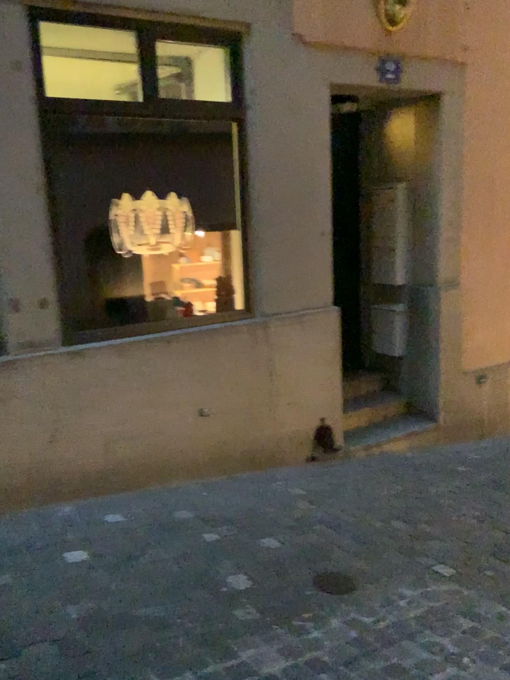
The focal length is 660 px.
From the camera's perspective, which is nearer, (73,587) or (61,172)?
(73,587)

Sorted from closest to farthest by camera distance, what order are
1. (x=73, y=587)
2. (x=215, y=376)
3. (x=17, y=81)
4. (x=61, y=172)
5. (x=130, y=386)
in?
1. (x=73, y=587)
2. (x=17, y=81)
3. (x=61, y=172)
4. (x=130, y=386)
5. (x=215, y=376)

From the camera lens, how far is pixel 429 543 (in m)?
3.32

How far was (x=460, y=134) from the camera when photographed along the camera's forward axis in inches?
189

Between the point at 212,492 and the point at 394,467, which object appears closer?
the point at 212,492

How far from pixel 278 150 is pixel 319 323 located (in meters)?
1.12

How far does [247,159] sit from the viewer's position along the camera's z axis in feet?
12.9

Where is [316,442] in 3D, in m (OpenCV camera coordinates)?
(0.41, 0.69, 4.45)

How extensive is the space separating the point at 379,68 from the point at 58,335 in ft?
8.81

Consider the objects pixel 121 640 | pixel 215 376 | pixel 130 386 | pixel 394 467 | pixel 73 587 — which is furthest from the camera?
pixel 394 467

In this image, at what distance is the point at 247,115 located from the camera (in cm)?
387

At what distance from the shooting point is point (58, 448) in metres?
3.46

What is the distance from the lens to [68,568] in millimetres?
2800

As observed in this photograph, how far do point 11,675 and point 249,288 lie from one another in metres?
2.49

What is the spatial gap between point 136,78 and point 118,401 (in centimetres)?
173

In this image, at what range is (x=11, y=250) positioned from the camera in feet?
10.6

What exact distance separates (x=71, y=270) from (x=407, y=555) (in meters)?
2.20

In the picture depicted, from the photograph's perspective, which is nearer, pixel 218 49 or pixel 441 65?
pixel 218 49

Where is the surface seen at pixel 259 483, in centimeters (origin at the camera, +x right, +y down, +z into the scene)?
(3, 87, 402)

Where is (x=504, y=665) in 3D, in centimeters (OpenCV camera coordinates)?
(87, 114, 232)

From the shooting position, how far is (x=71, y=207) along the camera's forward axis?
3.38 meters

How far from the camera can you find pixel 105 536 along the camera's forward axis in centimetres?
312

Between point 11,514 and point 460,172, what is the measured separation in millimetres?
3801
